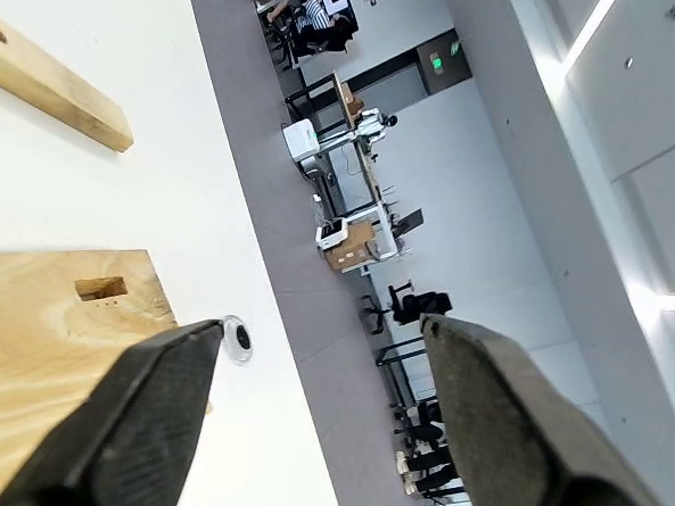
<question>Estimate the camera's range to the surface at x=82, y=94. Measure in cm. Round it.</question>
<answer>24</answer>
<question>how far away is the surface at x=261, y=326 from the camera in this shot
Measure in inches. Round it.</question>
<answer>15</answer>
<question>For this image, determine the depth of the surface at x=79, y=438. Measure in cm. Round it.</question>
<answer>5</answer>
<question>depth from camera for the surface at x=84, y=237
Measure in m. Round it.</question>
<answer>0.22</answer>
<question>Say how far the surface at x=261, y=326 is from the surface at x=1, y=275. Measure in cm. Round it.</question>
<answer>26</answer>
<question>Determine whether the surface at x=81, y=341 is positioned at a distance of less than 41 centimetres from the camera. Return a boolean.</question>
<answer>true</answer>
